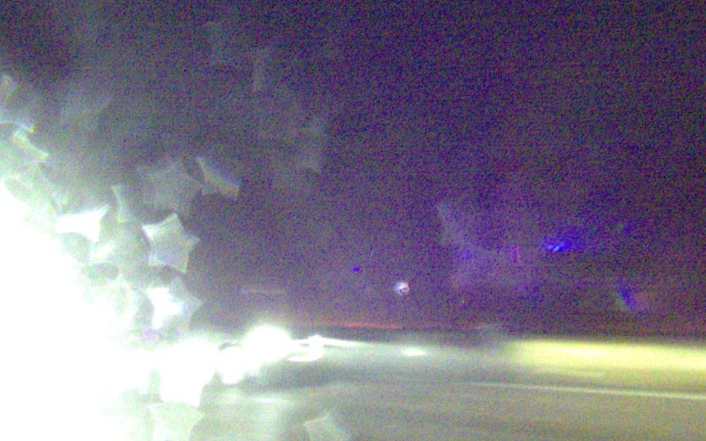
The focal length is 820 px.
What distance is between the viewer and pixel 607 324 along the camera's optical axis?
2622 centimetres

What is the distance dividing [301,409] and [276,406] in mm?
447

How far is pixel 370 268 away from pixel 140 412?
20505 millimetres

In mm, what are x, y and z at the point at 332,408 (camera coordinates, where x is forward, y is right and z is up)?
(10879, -284, -2438)

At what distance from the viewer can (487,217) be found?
1117 inches

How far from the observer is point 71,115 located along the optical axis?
2333 millimetres

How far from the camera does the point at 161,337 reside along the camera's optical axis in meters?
14.5

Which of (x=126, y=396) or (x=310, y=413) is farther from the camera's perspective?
(x=126, y=396)

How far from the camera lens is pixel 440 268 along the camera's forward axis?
1147 inches

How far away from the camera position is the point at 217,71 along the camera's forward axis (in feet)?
5.30

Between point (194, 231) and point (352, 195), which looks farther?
point (352, 195)

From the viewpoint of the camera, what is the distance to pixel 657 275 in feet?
84.1

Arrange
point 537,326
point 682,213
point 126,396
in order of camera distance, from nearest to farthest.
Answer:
1. point 126,396
2. point 682,213
3. point 537,326

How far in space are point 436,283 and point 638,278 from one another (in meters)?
6.36

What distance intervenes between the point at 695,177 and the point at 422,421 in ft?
59.8

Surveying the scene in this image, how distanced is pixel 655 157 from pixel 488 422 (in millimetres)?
18178

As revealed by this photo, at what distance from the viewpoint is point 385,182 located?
244ft

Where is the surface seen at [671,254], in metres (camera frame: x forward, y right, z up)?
(25.58, 8.98, -1.05)

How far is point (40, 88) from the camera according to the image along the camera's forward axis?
233 centimetres

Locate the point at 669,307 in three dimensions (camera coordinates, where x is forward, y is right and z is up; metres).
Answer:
(25.36, 8.92, -2.50)

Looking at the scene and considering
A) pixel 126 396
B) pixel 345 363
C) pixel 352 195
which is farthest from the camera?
pixel 352 195

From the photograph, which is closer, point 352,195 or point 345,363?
point 345,363

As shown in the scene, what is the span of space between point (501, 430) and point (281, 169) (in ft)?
205
